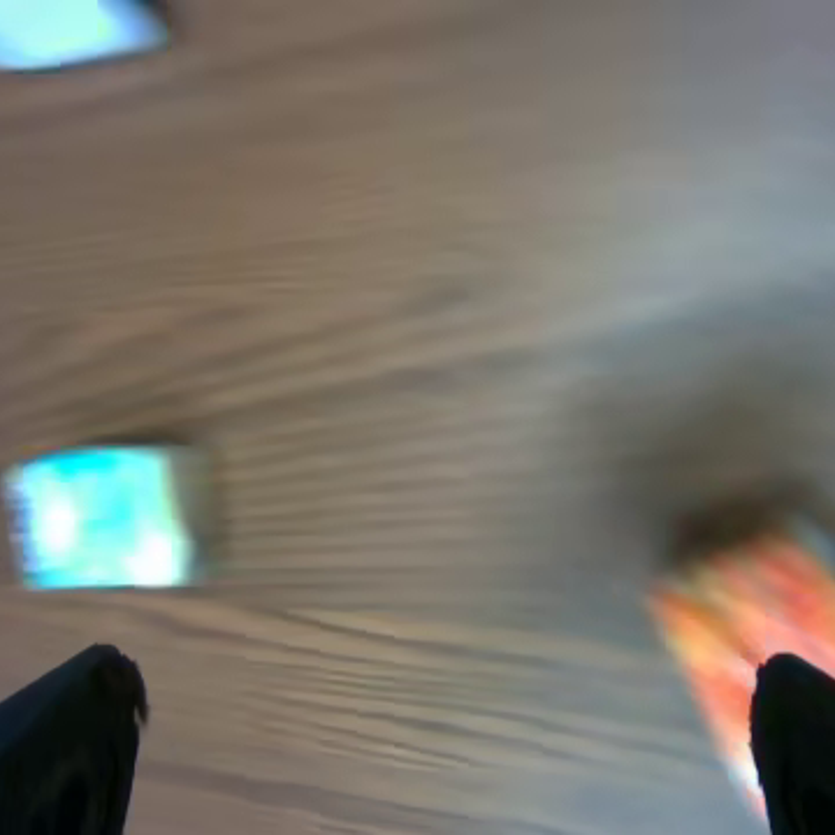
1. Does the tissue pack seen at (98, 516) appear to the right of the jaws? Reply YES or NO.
NO
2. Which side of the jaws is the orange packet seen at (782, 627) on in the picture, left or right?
right
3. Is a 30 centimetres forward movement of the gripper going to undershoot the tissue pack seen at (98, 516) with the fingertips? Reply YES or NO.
NO
